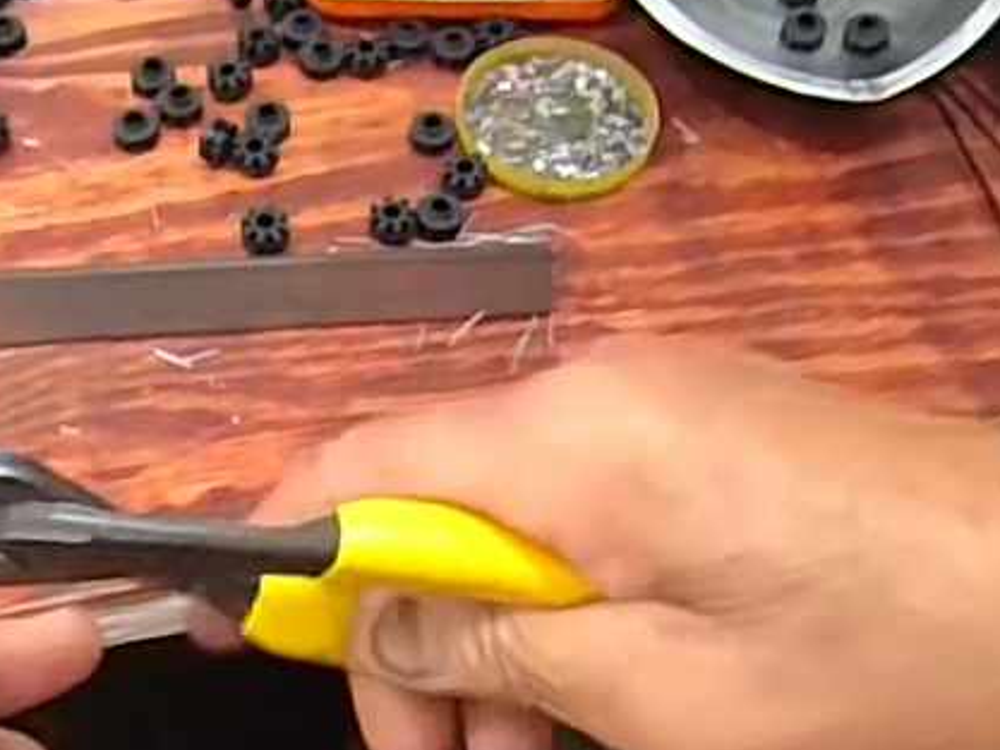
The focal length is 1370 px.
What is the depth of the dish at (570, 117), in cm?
58.5
